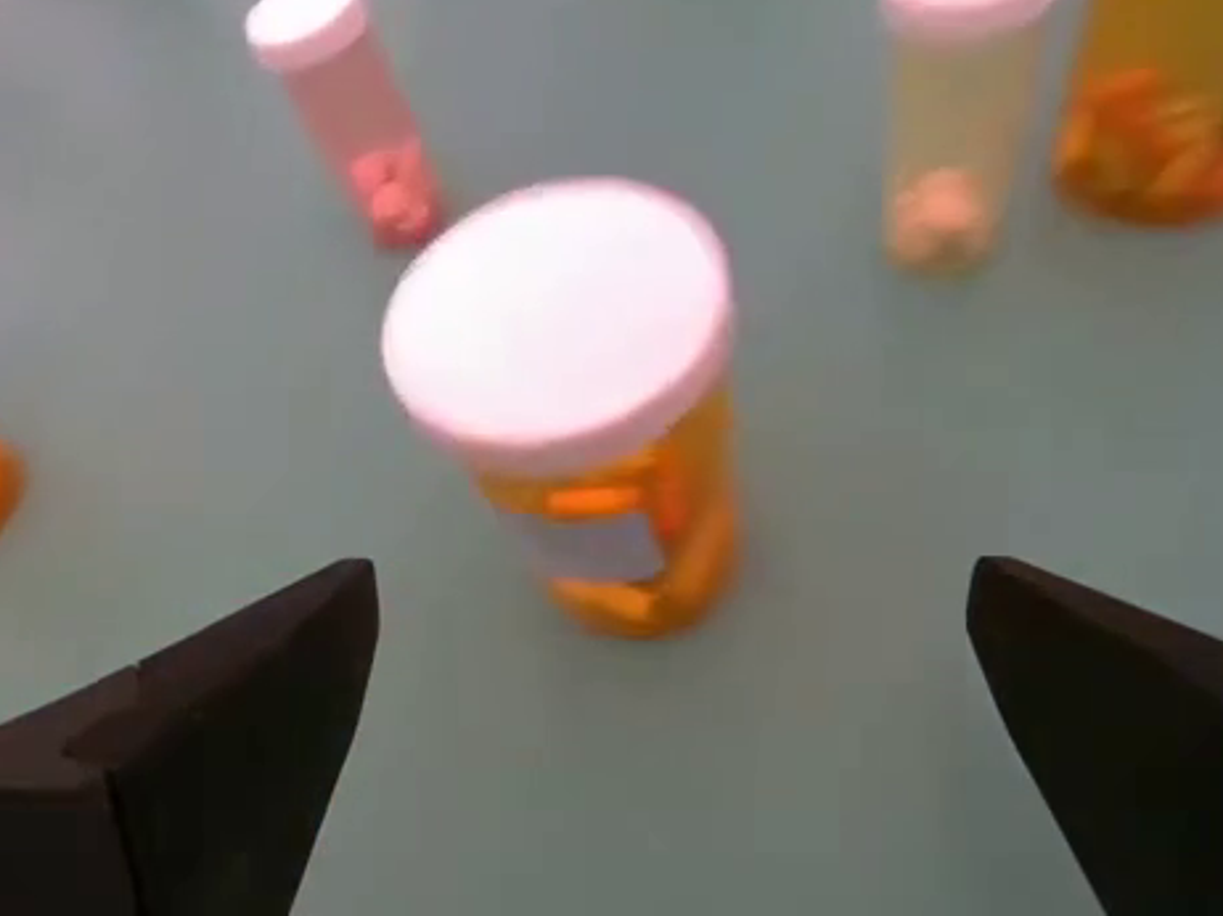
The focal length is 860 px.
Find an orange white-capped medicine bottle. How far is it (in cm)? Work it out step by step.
Position in the image: (559, 319)
Edges: (409, 411), (727, 407)
Size in the image = √((727 − 409)² + (411 − 407)²) = 318 px
Physical size ≈ 4.0 cm
Distance = focal length × physical size ÷ size in the image = 860 × 4.0 ÷ 318 = 10.8 cm
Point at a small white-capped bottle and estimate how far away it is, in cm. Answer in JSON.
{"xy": [964, 11], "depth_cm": 13.4}
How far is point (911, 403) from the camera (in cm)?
16.3
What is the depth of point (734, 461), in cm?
16.4
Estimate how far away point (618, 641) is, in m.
0.149
